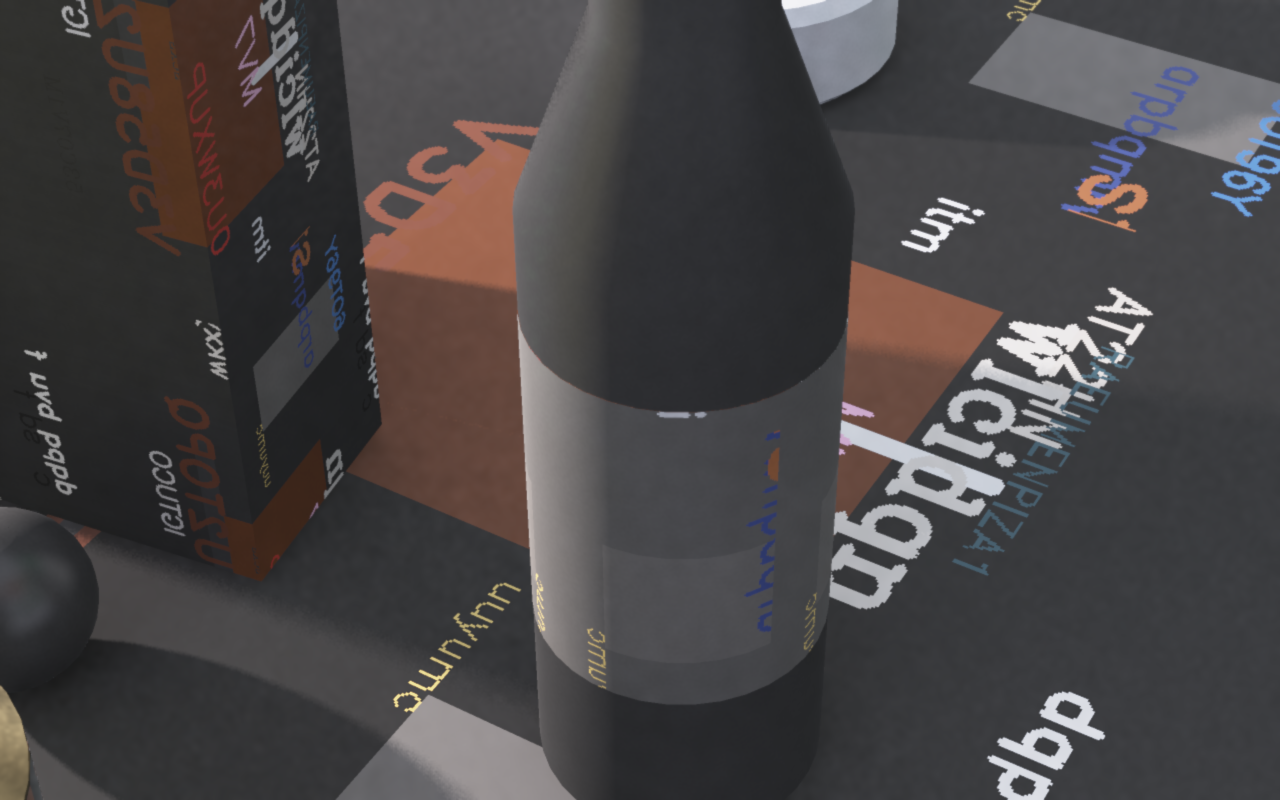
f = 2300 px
Query: The surface at (516,769): how much farther than the surface at (636,342)?
Result: 97 mm.
Query: The surface at (361,154): how much farther than the surface at (846,224)?
Result: 261 mm.
Query: The surface at (1222,438): how much farther than the surface at (813,743)?
Result: 81 mm.
Query: Along the viewing direction, how far away is the surface at (125,538)?
Result: 536 mm.
Query: Taking depth into account, what's the distance between the surface at (516,769) and the surface at (846,224)?
Result: 153 mm.
Query: Could you tell me how far apart the surface at (1222,438) and the surface at (361,154) really are?
Result: 254 mm.
